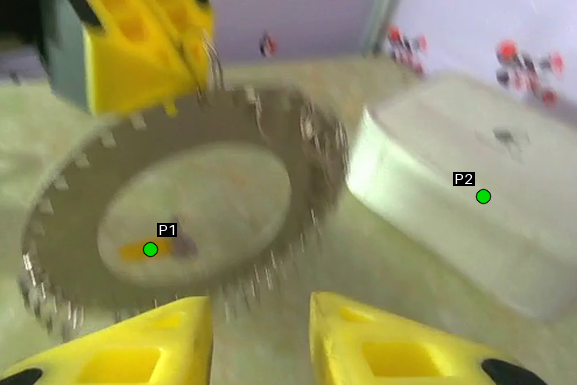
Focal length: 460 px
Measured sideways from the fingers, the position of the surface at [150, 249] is 9.5 centimeters to the left.
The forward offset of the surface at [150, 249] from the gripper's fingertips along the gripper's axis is 26.4 centimeters.
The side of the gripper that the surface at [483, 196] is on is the right.
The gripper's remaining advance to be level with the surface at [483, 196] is 28.1 centimeters.
